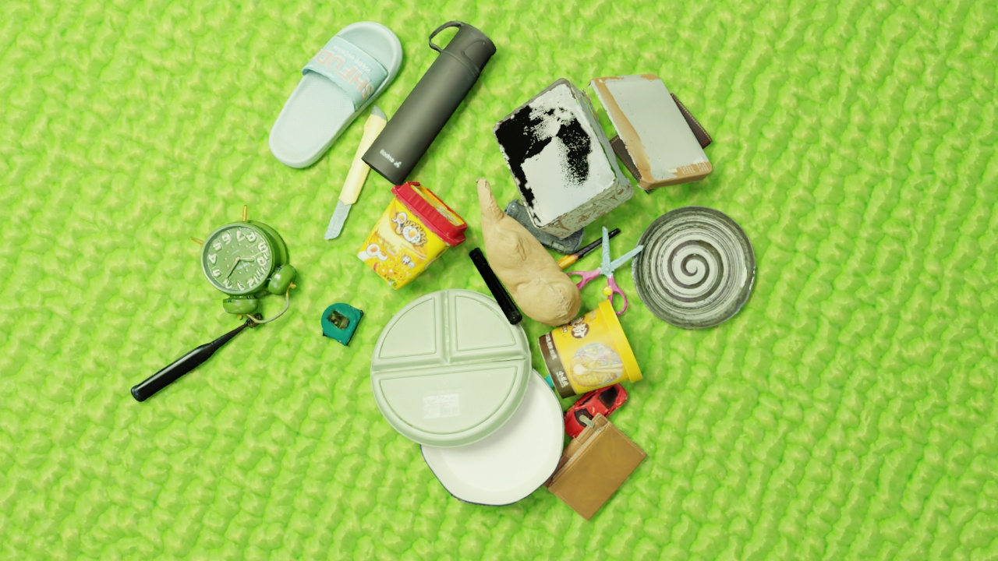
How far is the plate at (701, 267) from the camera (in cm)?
103.8
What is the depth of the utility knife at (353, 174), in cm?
103.9
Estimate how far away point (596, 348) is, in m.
0.936
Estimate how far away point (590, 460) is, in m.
0.995
